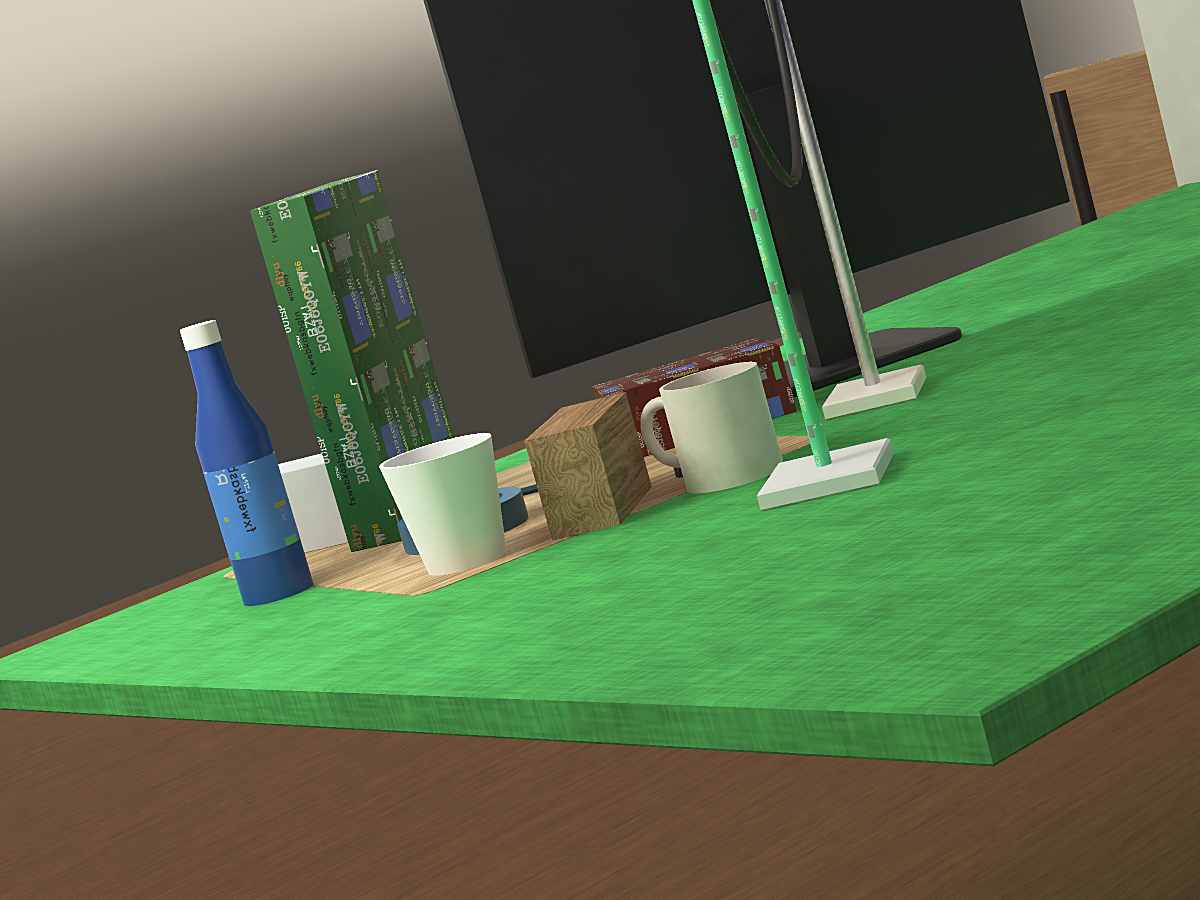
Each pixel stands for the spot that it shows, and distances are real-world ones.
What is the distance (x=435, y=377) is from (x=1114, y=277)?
2.344 feet

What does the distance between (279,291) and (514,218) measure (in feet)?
0.908

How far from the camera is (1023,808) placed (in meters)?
3.351

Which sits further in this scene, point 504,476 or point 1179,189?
point 1179,189

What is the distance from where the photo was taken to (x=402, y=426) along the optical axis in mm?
2269

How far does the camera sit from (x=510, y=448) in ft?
25.558

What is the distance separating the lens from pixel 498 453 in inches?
305.37

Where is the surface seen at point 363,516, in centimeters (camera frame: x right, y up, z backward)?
(-20.3, -5.7, -221.8)

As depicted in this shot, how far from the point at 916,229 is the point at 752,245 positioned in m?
0.181

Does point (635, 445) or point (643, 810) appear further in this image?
point (643, 810)

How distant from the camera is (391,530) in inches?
87.19

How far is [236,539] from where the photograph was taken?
2093mm

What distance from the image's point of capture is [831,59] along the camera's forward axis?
2.496m

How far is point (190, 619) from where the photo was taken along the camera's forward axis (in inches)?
83.73

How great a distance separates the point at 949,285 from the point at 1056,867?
0.739m

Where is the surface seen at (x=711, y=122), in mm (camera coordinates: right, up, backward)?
(106, 311, -2448)

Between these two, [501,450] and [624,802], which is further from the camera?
[501,450]
